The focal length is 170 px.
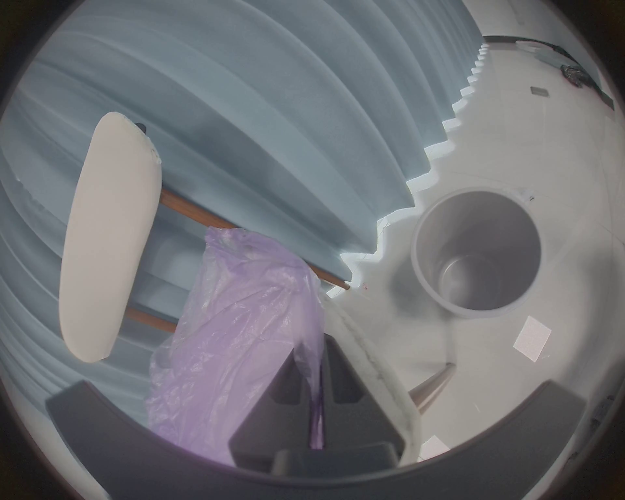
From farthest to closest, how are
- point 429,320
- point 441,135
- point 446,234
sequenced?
point 441,135 → point 429,320 → point 446,234

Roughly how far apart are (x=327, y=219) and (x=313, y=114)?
0.26m

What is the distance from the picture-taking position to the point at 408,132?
413 mm

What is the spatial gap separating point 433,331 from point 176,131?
75.1 cm

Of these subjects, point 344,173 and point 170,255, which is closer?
point 170,255

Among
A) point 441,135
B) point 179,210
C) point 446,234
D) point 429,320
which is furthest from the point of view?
point 441,135

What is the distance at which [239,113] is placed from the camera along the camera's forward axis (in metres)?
0.24

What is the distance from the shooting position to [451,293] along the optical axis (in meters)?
0.35

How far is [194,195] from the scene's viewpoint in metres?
0.26

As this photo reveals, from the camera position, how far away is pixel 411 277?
0.46m

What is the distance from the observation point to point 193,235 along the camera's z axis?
14.43 inches

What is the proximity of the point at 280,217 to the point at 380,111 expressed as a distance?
42.4 cm

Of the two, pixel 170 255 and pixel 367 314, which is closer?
pixel 170 255

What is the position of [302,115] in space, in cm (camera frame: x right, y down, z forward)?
(-2.3, -31.1, 32.4)

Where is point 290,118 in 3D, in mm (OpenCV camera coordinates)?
(-51, -309, 332)

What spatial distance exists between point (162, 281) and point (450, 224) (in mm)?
666

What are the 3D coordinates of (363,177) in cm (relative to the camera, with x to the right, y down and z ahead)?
(15.0, -21.4, 45.6)

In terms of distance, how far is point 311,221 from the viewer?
1.574 feet

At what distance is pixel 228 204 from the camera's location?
0.29 metres

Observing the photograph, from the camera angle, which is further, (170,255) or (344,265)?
(344,265)

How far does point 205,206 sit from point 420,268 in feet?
1.29

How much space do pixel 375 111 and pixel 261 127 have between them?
0.34 m

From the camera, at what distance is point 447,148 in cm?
51.6
